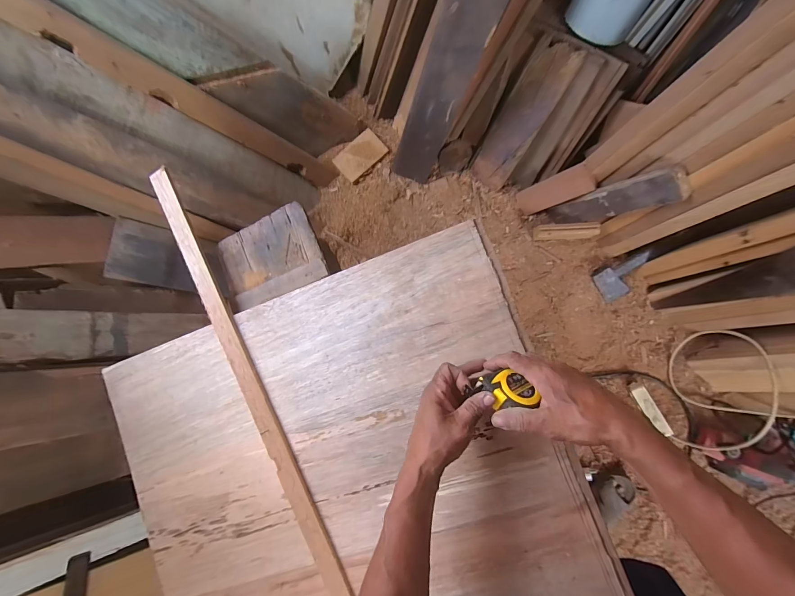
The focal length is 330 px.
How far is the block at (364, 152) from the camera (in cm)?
111.5
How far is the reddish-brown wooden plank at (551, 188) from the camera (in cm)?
98.4
